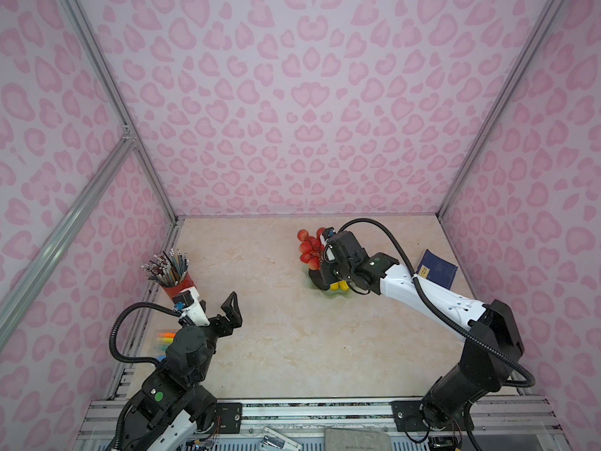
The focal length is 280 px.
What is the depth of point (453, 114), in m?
0.935
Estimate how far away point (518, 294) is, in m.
0.870
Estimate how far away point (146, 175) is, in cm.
106.1
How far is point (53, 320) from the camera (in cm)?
66.4
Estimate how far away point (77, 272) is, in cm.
74.4
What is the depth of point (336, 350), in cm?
87.2
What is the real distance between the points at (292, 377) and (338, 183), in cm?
73.4
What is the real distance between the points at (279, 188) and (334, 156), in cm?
25.7
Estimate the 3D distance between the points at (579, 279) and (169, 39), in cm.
123.3
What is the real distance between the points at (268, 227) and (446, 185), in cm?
75.9
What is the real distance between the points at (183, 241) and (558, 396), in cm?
130.0
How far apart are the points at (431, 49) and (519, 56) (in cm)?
25.0
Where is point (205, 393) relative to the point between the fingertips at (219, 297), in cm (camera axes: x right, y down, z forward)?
-2.0, 22.0, -4.9
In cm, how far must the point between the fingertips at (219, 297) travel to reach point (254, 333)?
24.2
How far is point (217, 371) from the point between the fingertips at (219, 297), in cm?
26.9
